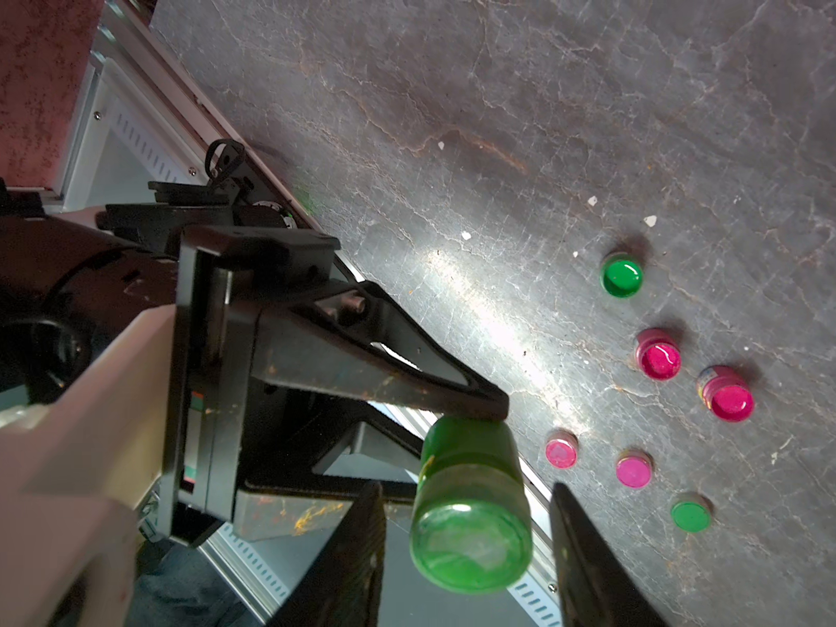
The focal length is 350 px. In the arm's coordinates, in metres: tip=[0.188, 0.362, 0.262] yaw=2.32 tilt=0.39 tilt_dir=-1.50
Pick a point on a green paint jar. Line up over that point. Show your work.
Green paint jar: pixel (470, 534)
Going straight down, the gripper lands at: (471, 507)
Offset right in the picture: about 0.001 m
Offset up in the picture: about -0.004 m
Picture right, in the arm's axes = (cos(yaw), sin(yaw)) = (cos(2.32), sin(2.32)) = (-0.681, 0.732)
Picture up, in the arm's axes = (-sin(yaw), cos(yaw)) = (-0.732, -0.681)
Move = offset right * picture right + offset up * picture up = 0.001 * (-0.681, 0.732) + (-0.004) * (-0.732, -0.681) = (0.002, 0.003) m
New position = tip + move = (0.188, 0.362) + (0.002, 0.003) = (0.190, 0.365) m
Length of the move = sqrt(0.002^2 + 0.003^2) = 0.004 m
Already lined up (within 0.02 m)? 0.004 < 0.02, so yes
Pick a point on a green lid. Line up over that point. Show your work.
Green lid: pixel (619, 268)
Going straight down, the gripper lands at: (471, 507)
Offset right in the picture: about 0.051 m
Offset up in the picture: about 0.037 m
Picture right, in the arm's axes = (cos(yaw), sin(yaw)) = (cos(2.32), sin(2.32)) = (-0.681, 0.732)
Picture up, in the arm's axes = (-sin(yaw), cos(yaw)) = (-0.732, -0.681)
Move = offset right * picture right + offset up * picture up = 0.051 * (-0.681, 0.732) + 0.037 * (-0.732, -0.681) = (-0.062, 0.012) m
New position = tip + move = (0.188, 0.362) + (-0.062, 0.012) = (0.126, 0.374) m
Length of the move = sqrt((-0.062)^2 + 0.012^2) = 0.063 m
Already lined up (within 0.02 m)? 0.063 >= 0.02, so no
